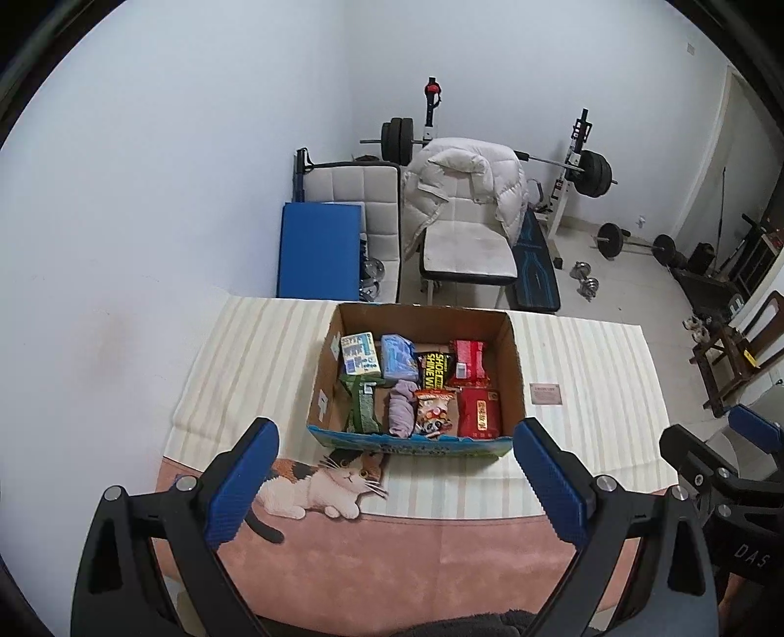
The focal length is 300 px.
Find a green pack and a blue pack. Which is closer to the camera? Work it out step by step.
Green pack: pixel (364, 404), depth ≈ 47.9 cm
Blue pack: pixel (398, 356), depth ≈ 55.4 cm
Depths: 47.9 < 55.4
Closer to the camera: green pack
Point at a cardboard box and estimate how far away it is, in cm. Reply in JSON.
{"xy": [515, 363], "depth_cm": 47.3}
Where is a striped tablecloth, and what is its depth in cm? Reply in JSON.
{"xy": [245, 353], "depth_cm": 61.0}
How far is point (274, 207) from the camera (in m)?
0.89
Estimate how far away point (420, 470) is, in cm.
46.8
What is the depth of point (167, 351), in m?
0.50
